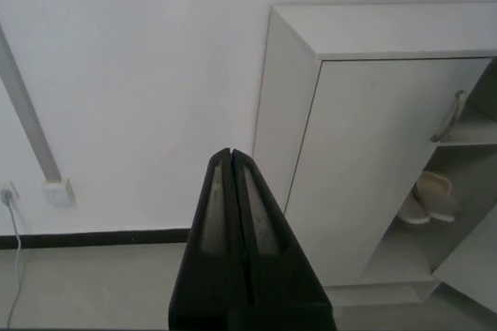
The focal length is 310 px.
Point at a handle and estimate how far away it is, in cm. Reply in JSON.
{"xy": [445, 127], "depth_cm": 49.9}
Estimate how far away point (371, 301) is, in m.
0.96
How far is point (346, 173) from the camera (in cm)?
55.2
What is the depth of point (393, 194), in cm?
60.7
